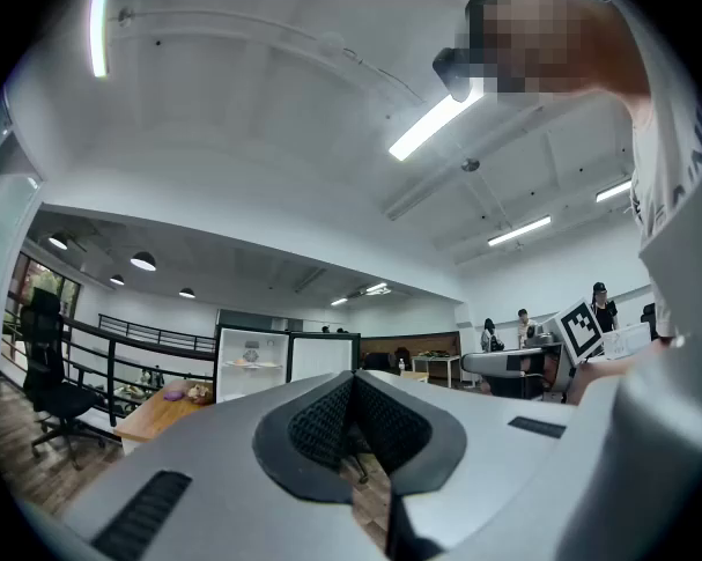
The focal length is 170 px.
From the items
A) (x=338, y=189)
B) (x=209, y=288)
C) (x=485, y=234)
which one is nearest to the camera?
(x=338, y=189)

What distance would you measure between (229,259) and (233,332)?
397.0 centimetres

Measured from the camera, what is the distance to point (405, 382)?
86 mm

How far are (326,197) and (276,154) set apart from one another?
1.053m

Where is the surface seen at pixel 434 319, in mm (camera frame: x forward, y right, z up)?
(4538, 2330, -1097)

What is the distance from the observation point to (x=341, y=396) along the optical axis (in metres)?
0.088

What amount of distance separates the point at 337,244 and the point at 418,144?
4.978 ft

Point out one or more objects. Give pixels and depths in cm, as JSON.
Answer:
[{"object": "fridge", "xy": [252, 363], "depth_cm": 92.1}]

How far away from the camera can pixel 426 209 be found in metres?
2.989

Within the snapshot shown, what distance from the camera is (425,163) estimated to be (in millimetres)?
2251

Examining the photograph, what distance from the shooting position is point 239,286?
16.314 feet

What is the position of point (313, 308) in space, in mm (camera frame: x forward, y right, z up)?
(5716, -1238, -926)

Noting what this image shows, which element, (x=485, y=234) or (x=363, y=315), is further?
(x=363, y=315)

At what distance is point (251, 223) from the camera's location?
5.865 feet

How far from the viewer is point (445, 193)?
260.5cm

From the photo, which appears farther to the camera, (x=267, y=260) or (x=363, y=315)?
(x=363, y=315)

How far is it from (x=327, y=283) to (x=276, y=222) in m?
3.409

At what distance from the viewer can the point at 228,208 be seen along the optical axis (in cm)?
167.9
